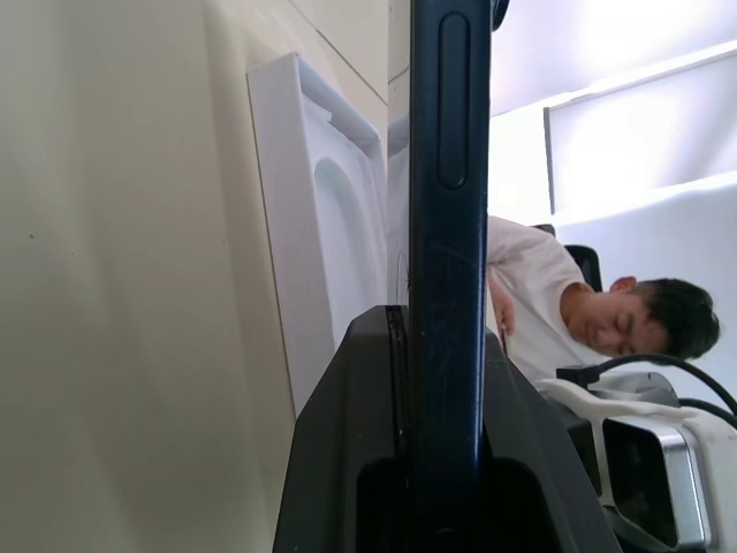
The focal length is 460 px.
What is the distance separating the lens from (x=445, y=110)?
60mm

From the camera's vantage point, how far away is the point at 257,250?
17.5 cm

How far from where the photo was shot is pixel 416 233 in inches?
2.37

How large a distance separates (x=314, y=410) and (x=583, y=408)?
0.188m

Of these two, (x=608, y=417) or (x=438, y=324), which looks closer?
(x=438, y=324)

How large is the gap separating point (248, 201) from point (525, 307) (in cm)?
87.6

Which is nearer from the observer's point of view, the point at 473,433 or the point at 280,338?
the point at 473,433

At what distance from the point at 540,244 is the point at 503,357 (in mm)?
966

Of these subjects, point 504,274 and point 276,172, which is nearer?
point 276,172

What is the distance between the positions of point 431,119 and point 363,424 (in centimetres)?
4.3

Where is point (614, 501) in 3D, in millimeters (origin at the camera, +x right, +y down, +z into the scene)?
(106, 96, 194)

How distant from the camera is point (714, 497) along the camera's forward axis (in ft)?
0.505

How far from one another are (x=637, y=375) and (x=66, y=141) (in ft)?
0.967

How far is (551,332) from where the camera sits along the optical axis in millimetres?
957

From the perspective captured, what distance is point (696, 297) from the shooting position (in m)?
0.913

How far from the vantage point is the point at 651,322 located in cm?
91.0

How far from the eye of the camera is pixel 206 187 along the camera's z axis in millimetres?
157

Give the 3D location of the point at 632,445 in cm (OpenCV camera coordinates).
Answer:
(10.4, 6.5, 17.7)

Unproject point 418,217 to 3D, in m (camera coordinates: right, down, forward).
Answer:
(0.007, -0.008, 0.060)

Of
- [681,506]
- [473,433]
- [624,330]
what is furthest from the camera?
[624,330]

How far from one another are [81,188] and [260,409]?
8.9 cm

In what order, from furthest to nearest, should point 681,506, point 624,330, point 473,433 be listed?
point 624,330
point 681,506
point 473,433

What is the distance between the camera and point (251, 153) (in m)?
0.185
